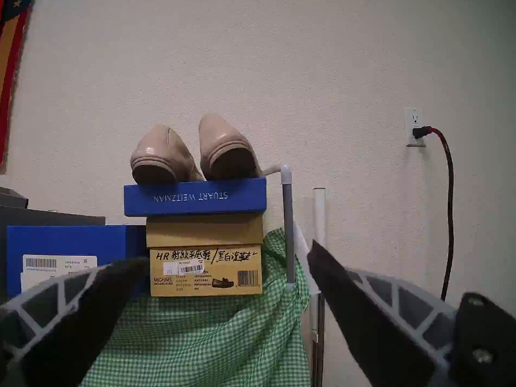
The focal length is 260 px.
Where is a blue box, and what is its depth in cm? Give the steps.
Pixel: (236, 194)
Opposite edges: (123, 200), (266, 194)
Size in pixels = √((266 − 123)² + (200 − 194)²) = 143 px
Actual size ≈ 16.6 cm
Distance from the camera = focal length × actual size ÷ size in pixels = 260 × 16.6 ÷ 143 = 30.2 cm
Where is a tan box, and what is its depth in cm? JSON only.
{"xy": [202, 256], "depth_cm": 32.5}
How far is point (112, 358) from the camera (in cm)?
34.4
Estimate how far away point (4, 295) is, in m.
0.305
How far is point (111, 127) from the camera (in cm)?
66.2
